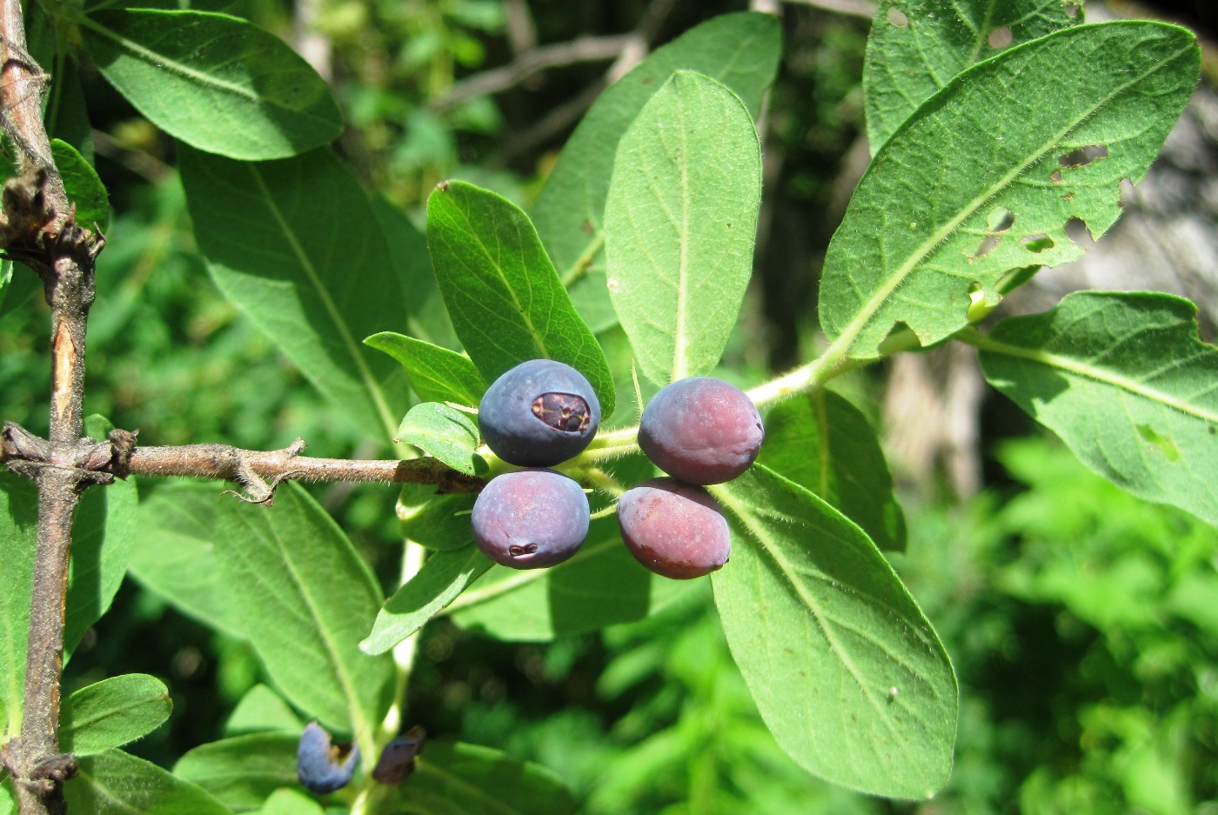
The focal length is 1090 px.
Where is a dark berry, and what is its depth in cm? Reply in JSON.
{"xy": [538, 413], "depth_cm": 8.5}
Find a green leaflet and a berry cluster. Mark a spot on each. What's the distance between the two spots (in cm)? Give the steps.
Green leaflet: pixel (1002, 176), depth ~ 9.6 cm
Berry cluster: pixel (647, 511), depth ~ 8.8 cm
Difference in the image plane ~ 4.3 cm
Depth difference = 9.6 - 8.8 = 0.8 cm
Distance = sqrt(difference in the image plane**2 + depth difference**2) = sqrt(4.3**2 + 0.8**2) = 4.4 cm
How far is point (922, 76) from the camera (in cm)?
10.8
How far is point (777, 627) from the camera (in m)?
0.097
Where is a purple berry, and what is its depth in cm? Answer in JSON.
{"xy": [702, 430], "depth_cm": 8.6}
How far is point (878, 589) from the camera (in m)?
0.092
